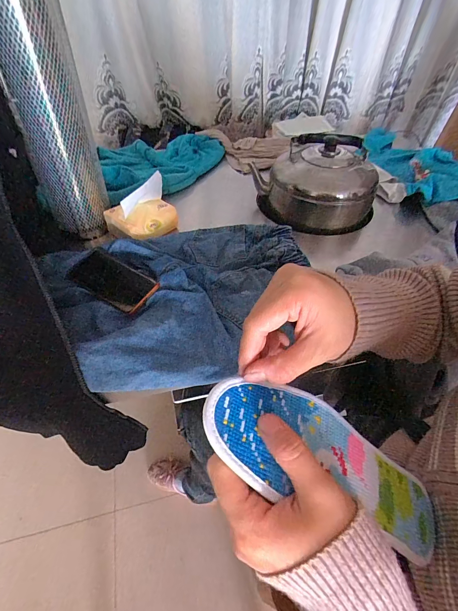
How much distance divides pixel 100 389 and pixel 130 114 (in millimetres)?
1471

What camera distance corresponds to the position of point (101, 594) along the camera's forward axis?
79.2cm

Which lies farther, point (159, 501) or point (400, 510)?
point (159, 501)

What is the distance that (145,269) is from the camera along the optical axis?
565 millimetres

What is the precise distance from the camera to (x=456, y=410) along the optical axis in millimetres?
286

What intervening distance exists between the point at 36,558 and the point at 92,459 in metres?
0.557

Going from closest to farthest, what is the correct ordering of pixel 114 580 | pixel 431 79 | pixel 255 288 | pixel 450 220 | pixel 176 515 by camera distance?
pixel 255 288
pixel 450 220
pixel 114 580
pixel 176 515
pixel 431 79

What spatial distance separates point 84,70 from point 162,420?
54.86 inches

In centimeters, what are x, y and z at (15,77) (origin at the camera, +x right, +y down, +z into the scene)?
(-31.5, -33.6, 45.4)

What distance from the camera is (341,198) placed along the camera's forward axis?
660mm

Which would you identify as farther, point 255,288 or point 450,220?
point 450,220

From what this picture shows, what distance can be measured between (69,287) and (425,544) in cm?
55.8

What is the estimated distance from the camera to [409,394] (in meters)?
0.446

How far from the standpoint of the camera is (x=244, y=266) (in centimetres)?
56.2

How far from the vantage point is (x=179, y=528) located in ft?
2.875

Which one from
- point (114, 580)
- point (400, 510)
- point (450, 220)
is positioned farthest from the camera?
point (114, 580)

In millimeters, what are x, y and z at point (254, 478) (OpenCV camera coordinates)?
(15, 99, 177)

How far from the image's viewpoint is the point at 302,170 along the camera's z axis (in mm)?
682

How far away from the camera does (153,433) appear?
1.025m

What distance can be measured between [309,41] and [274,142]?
44.14 inches

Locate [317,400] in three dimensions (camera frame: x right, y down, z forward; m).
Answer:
(0.067, 0.072, 0.233)

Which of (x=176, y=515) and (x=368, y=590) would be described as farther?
(x=176, y=515)

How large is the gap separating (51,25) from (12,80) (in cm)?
9.6
